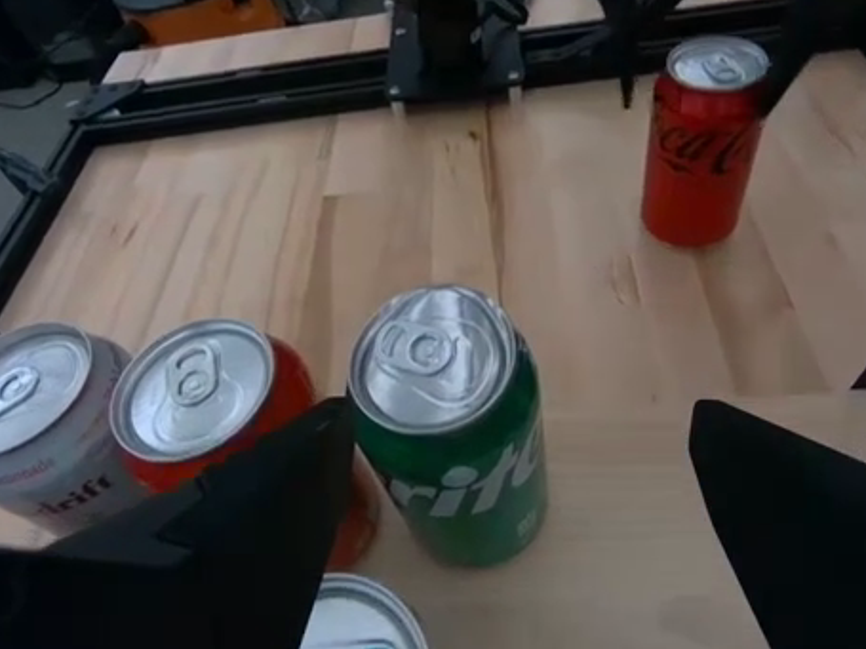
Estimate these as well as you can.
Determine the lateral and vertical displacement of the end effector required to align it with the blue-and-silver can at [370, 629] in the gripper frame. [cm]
left: 3.3 centimetres; down: 5.5 centimetres
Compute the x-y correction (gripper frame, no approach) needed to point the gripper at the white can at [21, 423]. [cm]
left: 15.7 centimetres; down: 4.3 centimetres
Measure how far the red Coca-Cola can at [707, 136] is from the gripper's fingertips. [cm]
roughly 29.8 centimetres
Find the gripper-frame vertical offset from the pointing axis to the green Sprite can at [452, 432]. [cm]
down: 3.6 centimetres
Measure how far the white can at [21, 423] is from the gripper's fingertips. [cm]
roughly 18.1 centimetres
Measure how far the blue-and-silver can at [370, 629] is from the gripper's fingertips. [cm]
roughly 6.4 centimetres
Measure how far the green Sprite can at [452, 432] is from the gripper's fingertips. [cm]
roughly 7.2 centimetres
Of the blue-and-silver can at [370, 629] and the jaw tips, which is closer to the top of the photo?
the jaw tips
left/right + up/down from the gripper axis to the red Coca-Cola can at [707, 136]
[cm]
right: 12.2 centimetres; up: 3.6 centimetres
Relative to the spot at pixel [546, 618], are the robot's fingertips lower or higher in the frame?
higher
